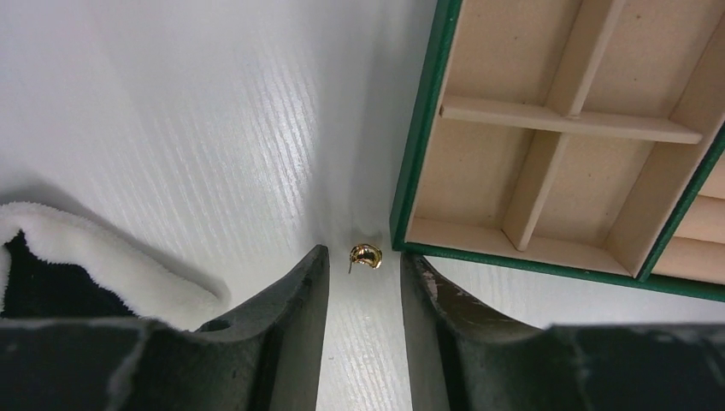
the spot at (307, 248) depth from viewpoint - 0.151m.
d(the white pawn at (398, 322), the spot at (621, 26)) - White pawn not visible.
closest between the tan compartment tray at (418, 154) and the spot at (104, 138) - The tan compartment tray at (418, 154).
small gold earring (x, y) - (366, 256)
